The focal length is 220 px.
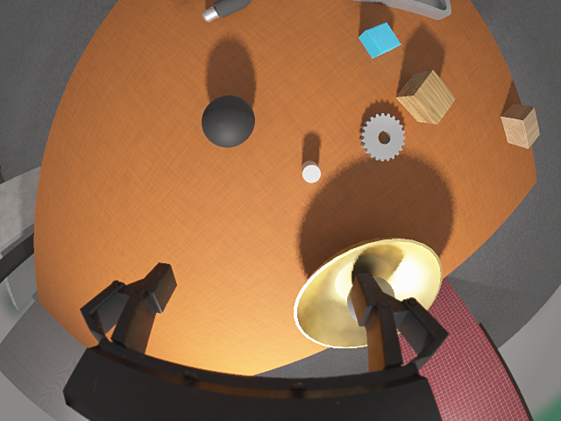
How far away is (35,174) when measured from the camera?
0.720 m

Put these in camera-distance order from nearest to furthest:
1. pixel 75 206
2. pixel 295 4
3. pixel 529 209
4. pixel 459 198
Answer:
pixel 295 4
pixel 459 198
pixel 75 206
pixel 529 209

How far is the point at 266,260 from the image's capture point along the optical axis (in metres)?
0.242

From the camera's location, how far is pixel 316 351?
322 mm

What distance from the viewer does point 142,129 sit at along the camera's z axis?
0.185m

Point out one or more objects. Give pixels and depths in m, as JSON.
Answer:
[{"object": "plug", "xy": [223, 9], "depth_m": 0.126}, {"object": "block", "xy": [426, 97], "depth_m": 0.135}, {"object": "cap", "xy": [310, 172], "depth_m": 0.182}, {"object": "bowl", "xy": [336, 281], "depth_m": 0.247}, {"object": "ball", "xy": [228, 121], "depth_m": 0.144}, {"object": "gear", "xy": [372, 137], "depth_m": 0.176}]

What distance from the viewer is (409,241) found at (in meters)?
0.173

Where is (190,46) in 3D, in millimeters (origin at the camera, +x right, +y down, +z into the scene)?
(-82, -150, 152)

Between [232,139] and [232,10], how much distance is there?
119 mm

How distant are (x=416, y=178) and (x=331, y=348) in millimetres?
1625

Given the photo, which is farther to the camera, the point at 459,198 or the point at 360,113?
the point at 459,198

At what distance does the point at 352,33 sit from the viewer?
0.144 meters

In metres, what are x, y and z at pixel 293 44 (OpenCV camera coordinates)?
(0.011, -0.142, 0.152)

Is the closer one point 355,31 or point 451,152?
point 355,31

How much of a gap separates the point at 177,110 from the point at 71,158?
184mm

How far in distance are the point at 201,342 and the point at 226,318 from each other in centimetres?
10.3

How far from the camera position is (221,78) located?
0.166 m

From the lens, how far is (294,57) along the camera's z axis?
0.158 m
